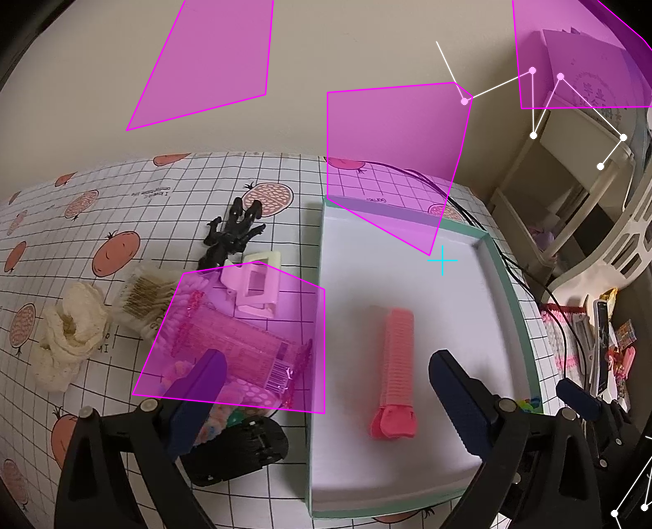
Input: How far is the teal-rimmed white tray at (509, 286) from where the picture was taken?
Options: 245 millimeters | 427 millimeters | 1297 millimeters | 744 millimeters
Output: 245 millimeters
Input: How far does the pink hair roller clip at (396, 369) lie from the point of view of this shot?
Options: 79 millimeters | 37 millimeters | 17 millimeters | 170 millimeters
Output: 170 millimeters
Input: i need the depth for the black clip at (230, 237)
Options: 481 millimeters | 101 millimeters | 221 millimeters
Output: 221 millimeters
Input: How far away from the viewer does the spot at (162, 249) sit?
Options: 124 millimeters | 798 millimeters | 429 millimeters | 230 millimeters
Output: 230 millimeters
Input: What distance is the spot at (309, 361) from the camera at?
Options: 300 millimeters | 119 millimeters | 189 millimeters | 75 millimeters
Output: 189 millimeters
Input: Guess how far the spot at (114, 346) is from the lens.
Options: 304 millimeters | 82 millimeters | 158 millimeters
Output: 158 millimeters
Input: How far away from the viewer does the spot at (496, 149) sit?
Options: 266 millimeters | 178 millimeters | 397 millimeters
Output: 397 millimeters
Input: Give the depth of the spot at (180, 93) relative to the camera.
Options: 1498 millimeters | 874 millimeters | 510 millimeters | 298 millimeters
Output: 298 millimeters
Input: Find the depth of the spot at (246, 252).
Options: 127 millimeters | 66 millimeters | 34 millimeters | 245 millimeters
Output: 245 millimeters
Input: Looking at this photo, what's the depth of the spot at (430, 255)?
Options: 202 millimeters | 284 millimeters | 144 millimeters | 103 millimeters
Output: 284 millimeters
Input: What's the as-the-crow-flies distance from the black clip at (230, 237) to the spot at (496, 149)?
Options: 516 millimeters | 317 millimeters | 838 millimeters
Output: 516 millimeters
